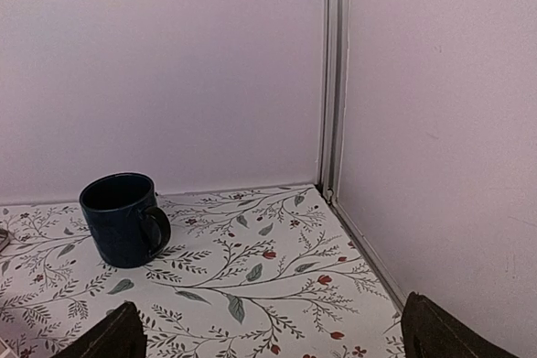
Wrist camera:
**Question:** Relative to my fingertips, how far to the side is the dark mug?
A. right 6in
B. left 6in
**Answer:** B

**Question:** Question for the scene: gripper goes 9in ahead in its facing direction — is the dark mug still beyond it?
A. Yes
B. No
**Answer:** B

